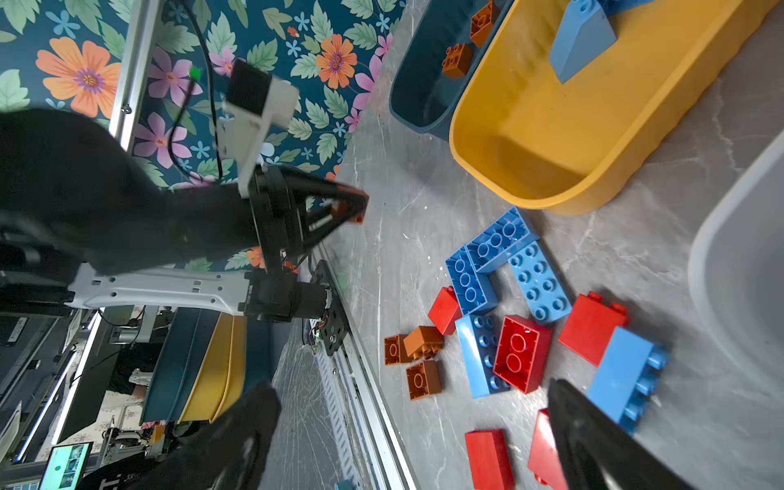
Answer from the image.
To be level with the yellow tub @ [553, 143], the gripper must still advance 21 centimetres.
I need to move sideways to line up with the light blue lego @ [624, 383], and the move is 13 centimetres to the right.
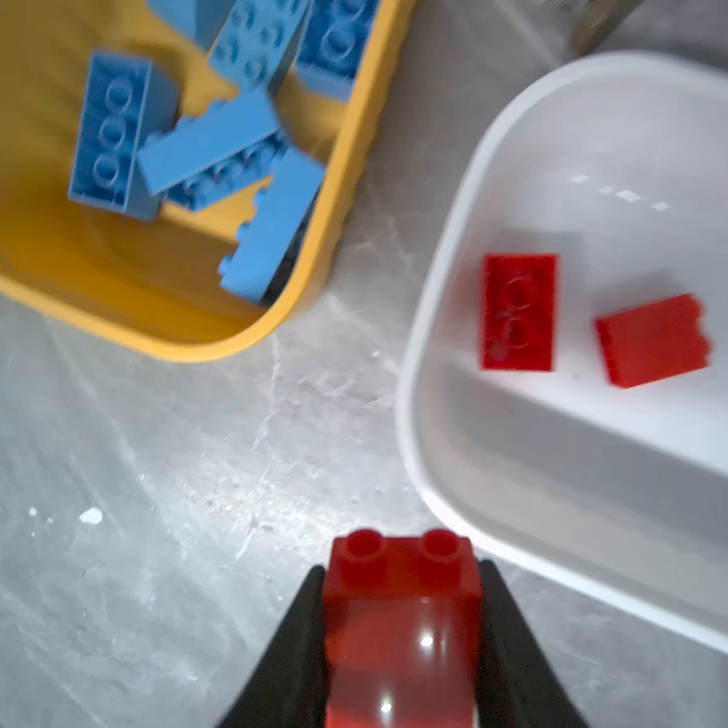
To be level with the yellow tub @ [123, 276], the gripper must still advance 14 centimetres.
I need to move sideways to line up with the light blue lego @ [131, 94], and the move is 12 centimetres to the left.
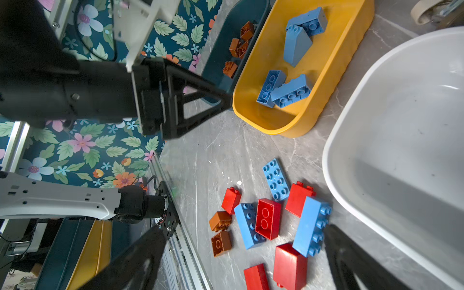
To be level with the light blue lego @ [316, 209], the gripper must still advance 8 centimetres.
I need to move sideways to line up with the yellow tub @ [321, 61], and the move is 14 centimetres to the right.
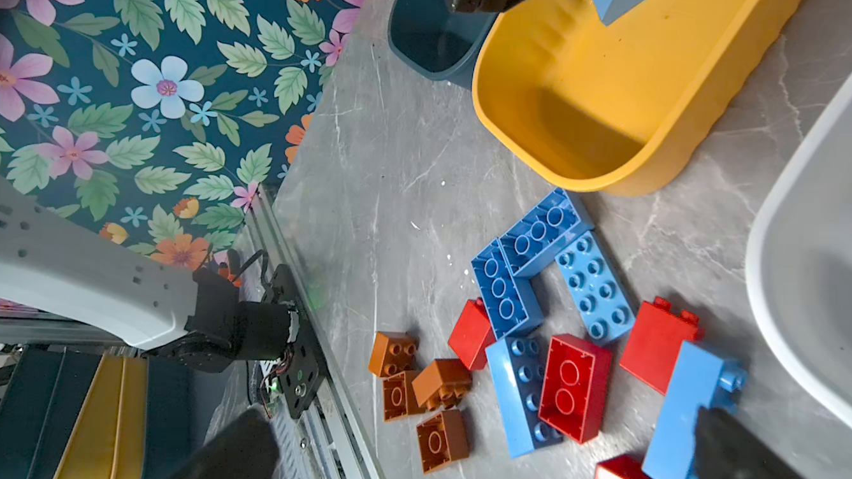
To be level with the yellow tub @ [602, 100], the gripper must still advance 24 centimetres.
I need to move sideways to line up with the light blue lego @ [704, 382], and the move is 11 centimetres to the right.
